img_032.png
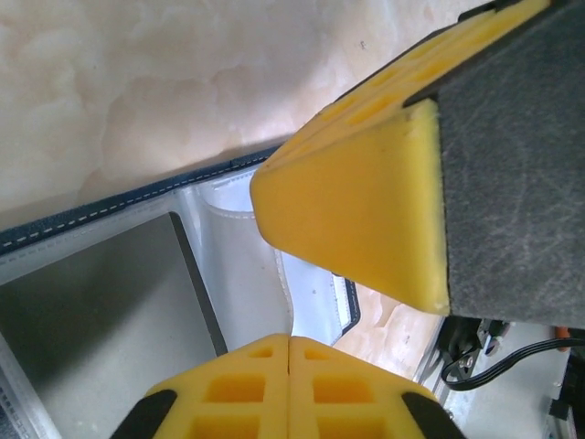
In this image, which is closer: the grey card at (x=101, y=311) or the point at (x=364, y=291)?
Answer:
the grey card at (x=101, y=311)
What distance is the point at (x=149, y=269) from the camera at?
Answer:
4.8 inches
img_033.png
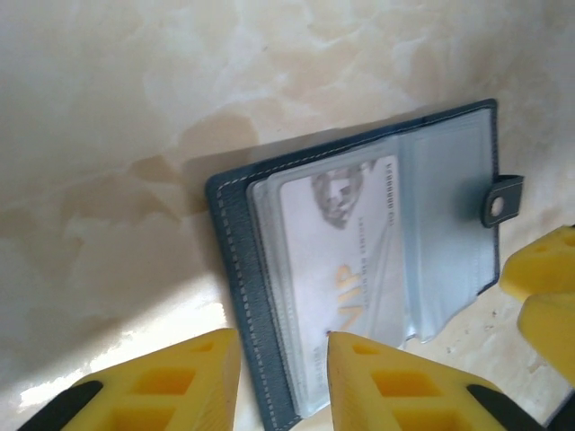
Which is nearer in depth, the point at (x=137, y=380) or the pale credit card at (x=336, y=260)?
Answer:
the point at (x=137, y=380)
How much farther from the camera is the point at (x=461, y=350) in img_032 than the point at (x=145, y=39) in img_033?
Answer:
8.2 inches
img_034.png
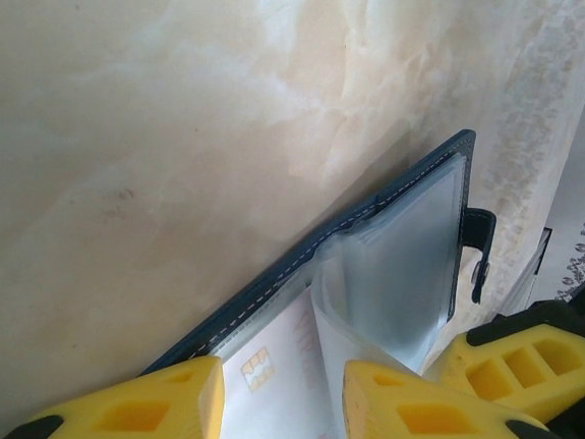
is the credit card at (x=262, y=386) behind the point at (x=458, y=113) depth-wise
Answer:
no
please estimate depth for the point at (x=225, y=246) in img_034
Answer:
3.6 inches
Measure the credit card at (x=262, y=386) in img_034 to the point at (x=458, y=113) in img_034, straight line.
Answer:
5.4 inches
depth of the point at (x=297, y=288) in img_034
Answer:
4.4 inches
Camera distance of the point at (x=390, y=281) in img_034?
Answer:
5.5 inches
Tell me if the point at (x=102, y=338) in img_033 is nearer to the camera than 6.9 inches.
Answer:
yes
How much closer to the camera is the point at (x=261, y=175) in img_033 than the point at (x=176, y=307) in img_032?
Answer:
0.8 inches
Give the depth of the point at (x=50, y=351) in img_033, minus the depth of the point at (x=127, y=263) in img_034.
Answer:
0.9 inches
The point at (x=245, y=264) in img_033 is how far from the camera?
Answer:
4.4 inches
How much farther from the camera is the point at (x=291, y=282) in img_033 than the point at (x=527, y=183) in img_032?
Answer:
2.6 inches
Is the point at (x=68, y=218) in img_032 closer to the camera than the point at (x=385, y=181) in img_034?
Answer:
yes
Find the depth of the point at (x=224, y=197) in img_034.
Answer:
3.4 inches
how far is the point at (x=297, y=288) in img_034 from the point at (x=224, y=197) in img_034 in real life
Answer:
1.5 inches
